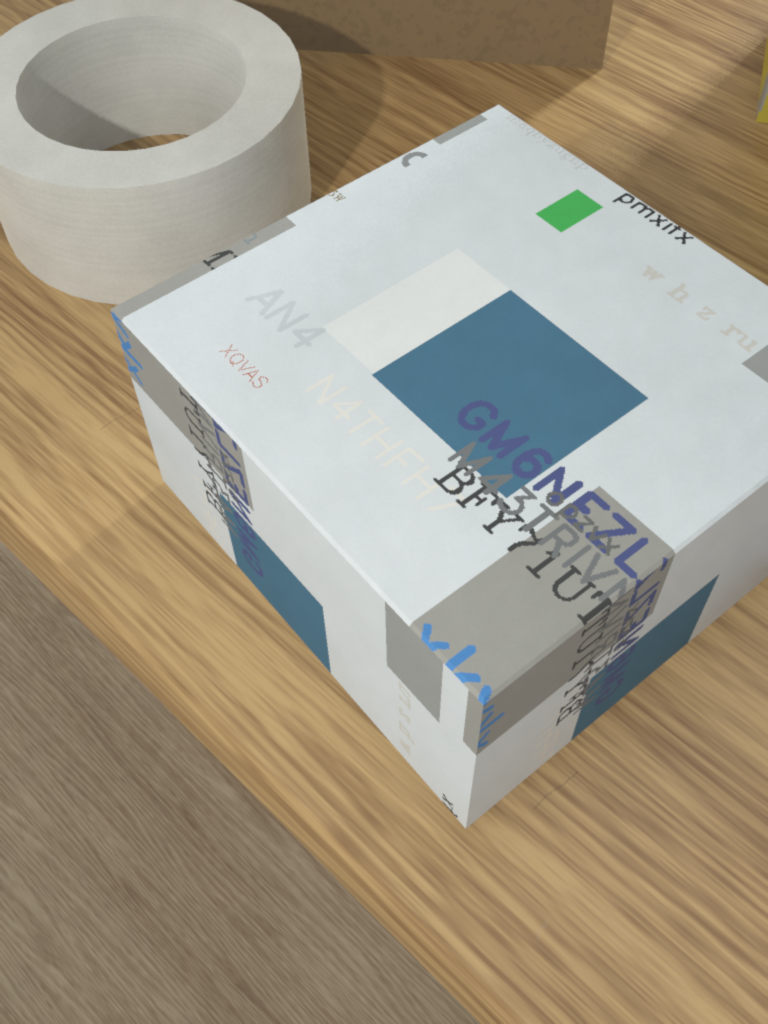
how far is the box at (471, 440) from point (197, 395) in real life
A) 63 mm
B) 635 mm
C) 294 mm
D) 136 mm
A) 63 mm
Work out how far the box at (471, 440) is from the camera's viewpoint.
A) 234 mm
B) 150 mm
A) 234 mm
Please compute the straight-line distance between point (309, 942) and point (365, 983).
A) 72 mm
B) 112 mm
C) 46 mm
A) 72 mm
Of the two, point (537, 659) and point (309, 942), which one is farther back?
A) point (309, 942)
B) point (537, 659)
A) point (309, 942)
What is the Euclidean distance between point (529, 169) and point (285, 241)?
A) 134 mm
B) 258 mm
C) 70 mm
C) 70 mm
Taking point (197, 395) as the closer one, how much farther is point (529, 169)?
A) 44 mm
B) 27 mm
A) 44 mm
